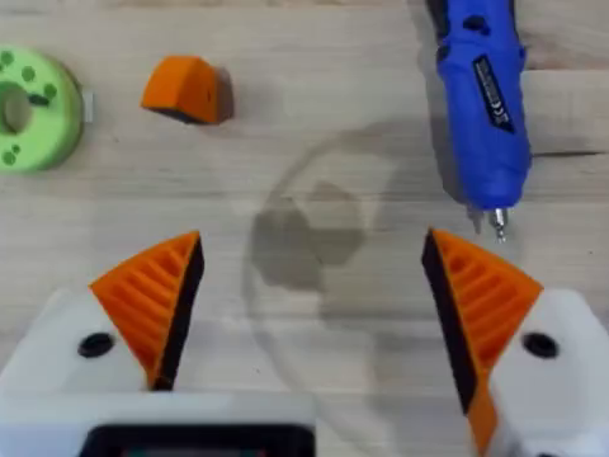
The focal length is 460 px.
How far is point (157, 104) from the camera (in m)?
0.254
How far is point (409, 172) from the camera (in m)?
0.335
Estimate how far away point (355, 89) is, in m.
0.332
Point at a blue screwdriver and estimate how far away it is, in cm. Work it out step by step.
Position in the image: (481, 103)
Edge pixels: (447, 122), (523, 112)
Apparent size = sqrt((523 - 447)^2 + (122 - 112)^2) = 77 px
Physical size: about 4.6 cm
Distance = focal length * physical size / apparent size = 460 * 4.6 / 77 = 27.5 cm
